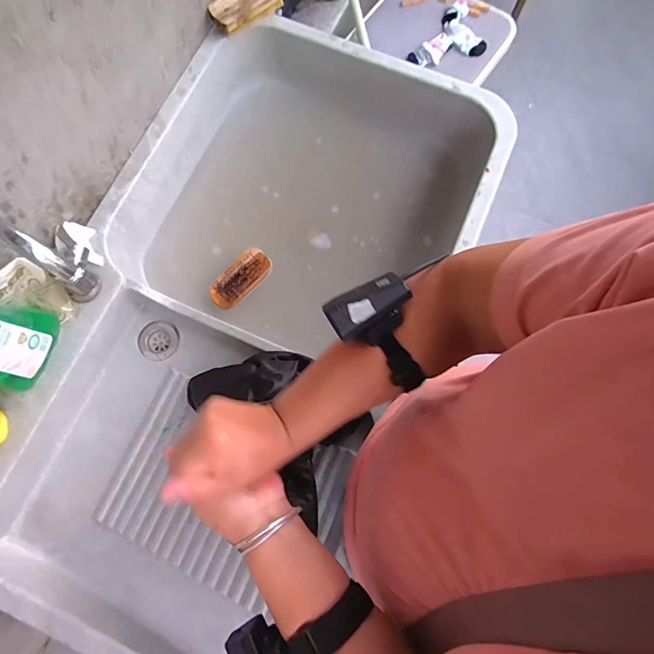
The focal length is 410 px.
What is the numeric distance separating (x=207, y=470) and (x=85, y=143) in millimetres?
486

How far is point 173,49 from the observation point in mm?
617

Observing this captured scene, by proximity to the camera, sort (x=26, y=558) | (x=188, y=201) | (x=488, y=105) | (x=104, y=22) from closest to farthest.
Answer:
(x=104, y=22), (x=26, y=558), (x=488, y=105), (x=188, y=201)

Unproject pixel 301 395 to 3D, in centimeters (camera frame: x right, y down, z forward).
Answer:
(-2.3, 6.0, 36.2)

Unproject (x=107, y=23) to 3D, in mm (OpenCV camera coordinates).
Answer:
(-271, -375, 487)

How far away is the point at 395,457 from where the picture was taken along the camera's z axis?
38.6 cm

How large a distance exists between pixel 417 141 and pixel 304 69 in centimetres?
23.6

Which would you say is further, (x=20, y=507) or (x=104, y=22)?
(x=20, y=507)

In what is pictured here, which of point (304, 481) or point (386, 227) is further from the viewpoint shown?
point (386, 227)

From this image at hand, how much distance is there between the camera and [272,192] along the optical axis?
761 mm

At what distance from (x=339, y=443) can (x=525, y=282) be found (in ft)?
1.235

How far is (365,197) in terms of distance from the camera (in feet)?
2.482

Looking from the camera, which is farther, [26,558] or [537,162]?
[537,162]

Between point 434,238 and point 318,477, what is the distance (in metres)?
0.463

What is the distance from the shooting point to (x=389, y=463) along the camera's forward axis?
39.4 cm

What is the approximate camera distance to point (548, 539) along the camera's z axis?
226 mm

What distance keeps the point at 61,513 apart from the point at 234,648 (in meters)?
0.401

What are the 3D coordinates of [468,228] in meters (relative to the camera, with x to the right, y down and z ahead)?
(0.216, -0.152, 0.639)

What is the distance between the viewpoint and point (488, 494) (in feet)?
0.880

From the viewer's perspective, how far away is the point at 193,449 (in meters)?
0.324

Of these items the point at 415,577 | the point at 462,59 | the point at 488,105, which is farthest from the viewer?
the point at 462,59

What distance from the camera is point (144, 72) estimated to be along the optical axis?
1.910 ft

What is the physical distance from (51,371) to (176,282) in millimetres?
241
